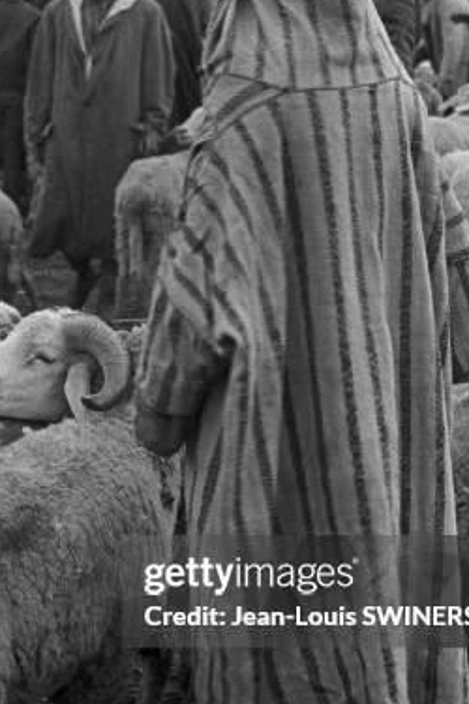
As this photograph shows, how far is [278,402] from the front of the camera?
4.03m

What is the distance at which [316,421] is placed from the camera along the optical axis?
13.4 feet

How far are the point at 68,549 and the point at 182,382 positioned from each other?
569mm

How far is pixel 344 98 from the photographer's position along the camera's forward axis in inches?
160

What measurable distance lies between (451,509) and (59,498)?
82 cm

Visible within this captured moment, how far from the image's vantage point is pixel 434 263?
4.29 m

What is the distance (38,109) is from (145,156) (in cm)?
65

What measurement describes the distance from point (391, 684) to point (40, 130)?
7751 mm

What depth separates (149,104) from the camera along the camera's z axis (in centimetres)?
1125

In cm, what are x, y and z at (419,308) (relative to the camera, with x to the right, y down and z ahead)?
(36, -8, 421)

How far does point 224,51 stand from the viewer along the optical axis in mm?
4096

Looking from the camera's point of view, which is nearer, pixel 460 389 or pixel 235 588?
pixel 235 588

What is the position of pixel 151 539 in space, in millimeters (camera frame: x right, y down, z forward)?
(-182, 409, 4701)

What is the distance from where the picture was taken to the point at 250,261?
4.00 metres

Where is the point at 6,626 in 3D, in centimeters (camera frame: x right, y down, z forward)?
(-44, 53, 420)

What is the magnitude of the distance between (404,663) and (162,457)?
69 centimetres

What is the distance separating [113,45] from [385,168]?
7.02m

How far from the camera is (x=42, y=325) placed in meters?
5.32

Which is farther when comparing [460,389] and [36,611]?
[460,389]

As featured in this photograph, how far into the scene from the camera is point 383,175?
13.6 feet
